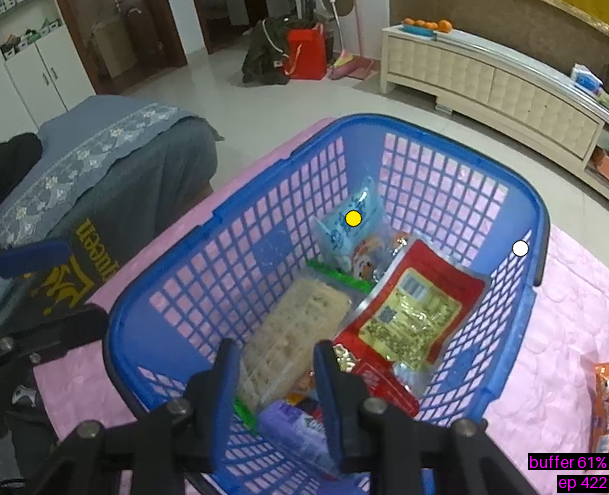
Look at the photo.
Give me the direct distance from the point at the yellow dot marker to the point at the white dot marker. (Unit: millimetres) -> 134 millimeters
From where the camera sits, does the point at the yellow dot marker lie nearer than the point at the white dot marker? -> no
